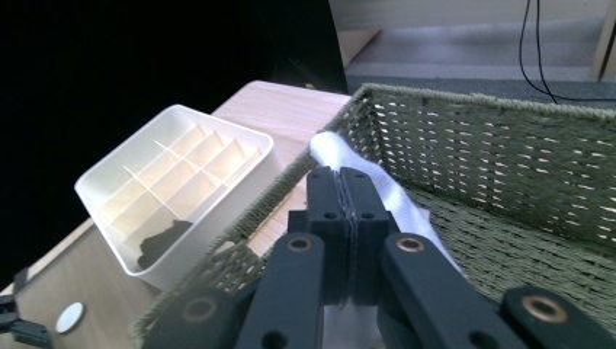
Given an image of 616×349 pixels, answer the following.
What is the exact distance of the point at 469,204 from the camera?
29.3 centimetres

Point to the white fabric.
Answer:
[378, 186]

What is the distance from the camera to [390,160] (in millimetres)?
334

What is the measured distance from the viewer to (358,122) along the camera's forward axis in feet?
0.94

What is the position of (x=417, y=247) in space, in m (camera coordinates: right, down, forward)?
(0.024, 0.016, 0.069)

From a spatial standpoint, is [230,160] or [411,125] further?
[230,160]

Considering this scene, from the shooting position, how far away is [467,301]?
5.3 cm

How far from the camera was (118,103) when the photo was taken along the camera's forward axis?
121.5 centimetres

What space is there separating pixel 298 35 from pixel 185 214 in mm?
1245

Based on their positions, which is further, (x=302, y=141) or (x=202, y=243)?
(x=302, y=141)

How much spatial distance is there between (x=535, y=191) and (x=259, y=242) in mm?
267

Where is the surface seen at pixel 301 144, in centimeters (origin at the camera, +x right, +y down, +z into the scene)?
(-0.9, -4.2, 45.8)

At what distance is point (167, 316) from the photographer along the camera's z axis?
0.05 meters

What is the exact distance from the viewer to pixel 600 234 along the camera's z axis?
0.736 ft

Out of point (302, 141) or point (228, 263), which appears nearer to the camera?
point (228, 263)

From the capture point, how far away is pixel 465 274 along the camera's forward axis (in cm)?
25.3

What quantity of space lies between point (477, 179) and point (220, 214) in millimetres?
241

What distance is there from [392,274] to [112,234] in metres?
0.39
